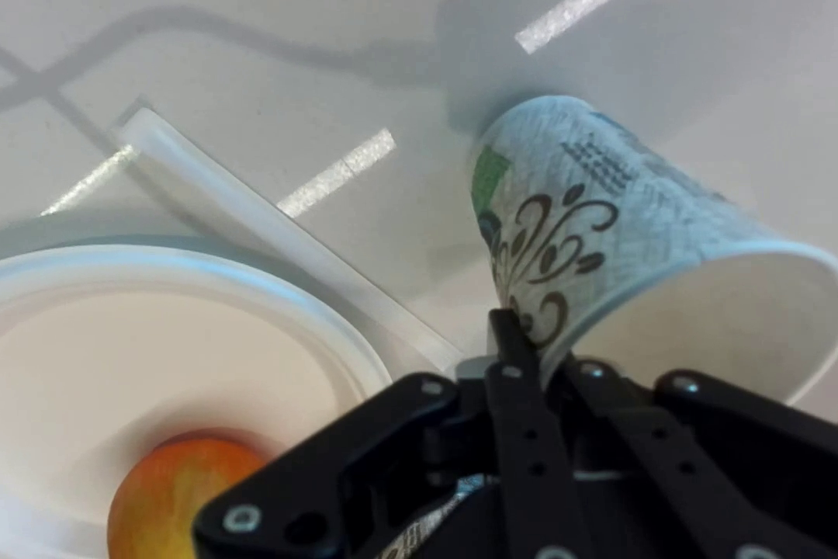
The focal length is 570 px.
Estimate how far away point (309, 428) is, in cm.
29.7
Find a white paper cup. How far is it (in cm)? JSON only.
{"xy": [649, 282], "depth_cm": 11.9}
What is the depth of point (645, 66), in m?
0.218
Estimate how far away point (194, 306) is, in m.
0.240
